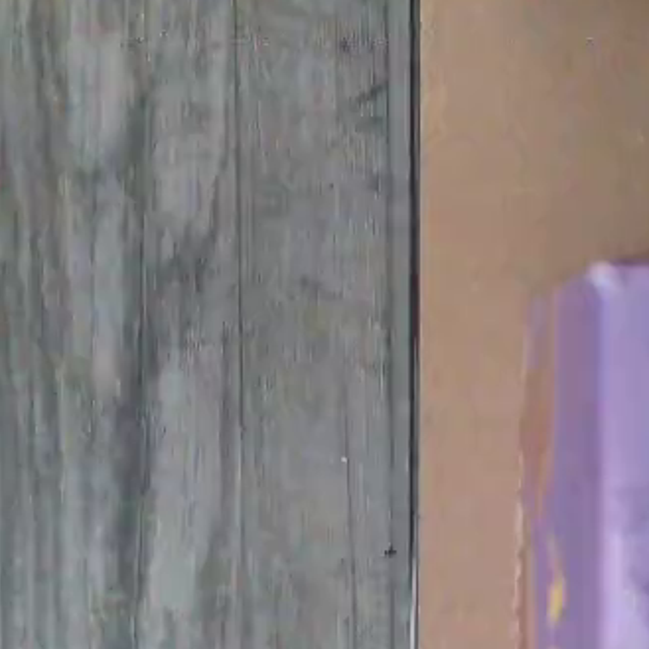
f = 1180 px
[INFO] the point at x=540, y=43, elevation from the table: 0.0 centimetres
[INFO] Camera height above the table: 30.5 centimetres
